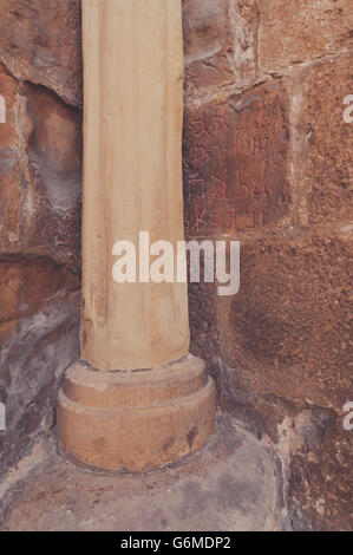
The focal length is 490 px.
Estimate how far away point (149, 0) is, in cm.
96.9
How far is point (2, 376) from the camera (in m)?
0.946
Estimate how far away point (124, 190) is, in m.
0.953
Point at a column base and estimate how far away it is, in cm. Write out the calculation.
Location: (135, 415)
Opposite edges: (58, 425), (214, 404)
Apparent span = √((214 - 58)² + (425 - 404)²) = 157 px
Physical span ≈ 30.3 cm
Depth = focal length × physical span / apparent span = 490 × 30.3 / 157 = 94.6 cm
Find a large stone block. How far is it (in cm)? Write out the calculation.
Location: (236, 163)
Opposite edges: (220, 233), (256, 87)
Apparent span = √((256 - 220)² + (233 - 87)²) = 150 px
Physical span ≈ 33.8 cm
Depth = focal length × physical span / apparent span = 490 × 33.8 / 150 = 110.4 cm
